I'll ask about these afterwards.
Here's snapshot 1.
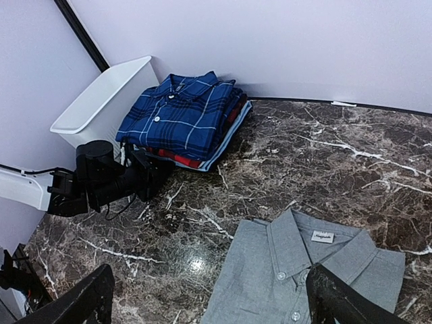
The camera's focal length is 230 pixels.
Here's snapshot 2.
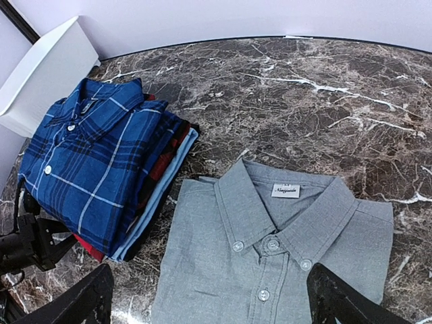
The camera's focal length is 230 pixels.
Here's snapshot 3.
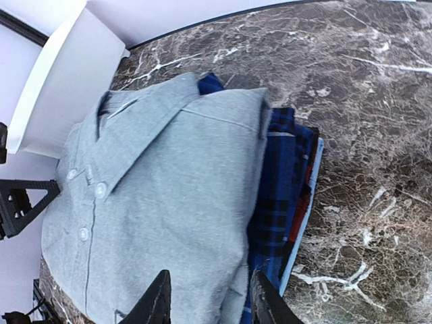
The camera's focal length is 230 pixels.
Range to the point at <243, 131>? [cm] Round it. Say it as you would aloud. thirteen centimetres
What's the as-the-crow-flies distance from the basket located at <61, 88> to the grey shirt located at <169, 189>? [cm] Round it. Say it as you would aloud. thirty-five centimetres
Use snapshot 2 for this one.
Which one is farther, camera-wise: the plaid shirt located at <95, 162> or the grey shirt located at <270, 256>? the plaid shirt
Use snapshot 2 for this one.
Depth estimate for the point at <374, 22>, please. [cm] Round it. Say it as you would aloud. thirty-three centimetres
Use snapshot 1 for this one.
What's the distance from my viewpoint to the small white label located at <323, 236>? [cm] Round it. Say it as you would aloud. thirty centimetres
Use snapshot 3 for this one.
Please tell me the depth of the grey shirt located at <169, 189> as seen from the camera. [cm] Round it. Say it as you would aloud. fifteen centimetres
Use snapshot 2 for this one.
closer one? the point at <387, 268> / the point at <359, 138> the point at <387, 268>
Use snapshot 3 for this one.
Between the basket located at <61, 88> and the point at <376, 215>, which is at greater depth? the basket located at <61, 88>
